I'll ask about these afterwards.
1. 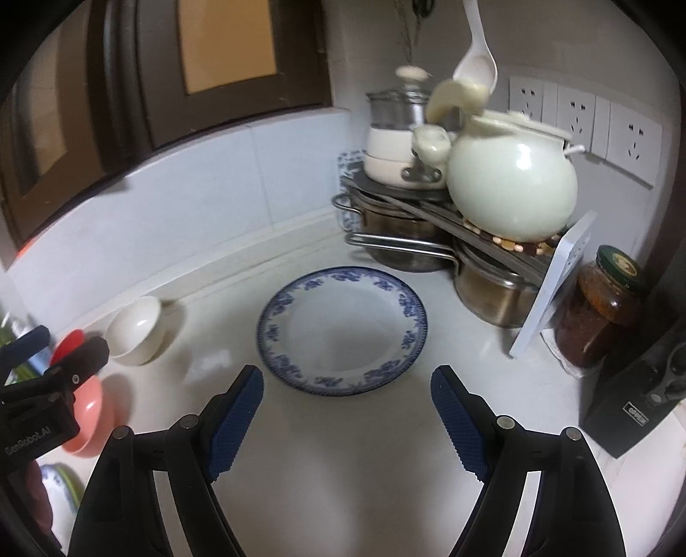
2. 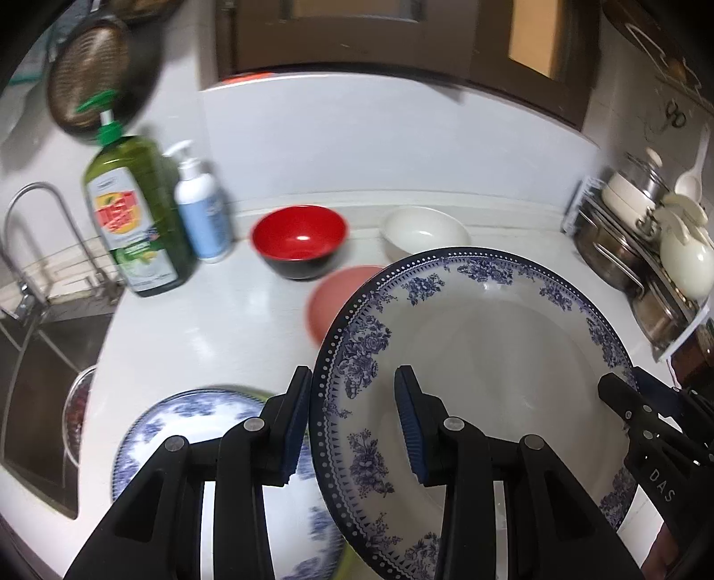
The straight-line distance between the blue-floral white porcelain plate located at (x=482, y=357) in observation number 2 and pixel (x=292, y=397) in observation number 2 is 11.3 cm.
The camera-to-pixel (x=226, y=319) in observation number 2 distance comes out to 30.8 cm.
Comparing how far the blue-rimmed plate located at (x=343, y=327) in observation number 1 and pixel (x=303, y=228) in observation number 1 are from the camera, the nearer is the blue-rimmed plate located at (x=343, y=327) in observation number 1.
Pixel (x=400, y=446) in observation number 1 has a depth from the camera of 22.2 cm.
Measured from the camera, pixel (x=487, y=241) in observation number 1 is 24.8 cm away.
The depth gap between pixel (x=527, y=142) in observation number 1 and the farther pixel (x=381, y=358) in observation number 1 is 13.5 cm.
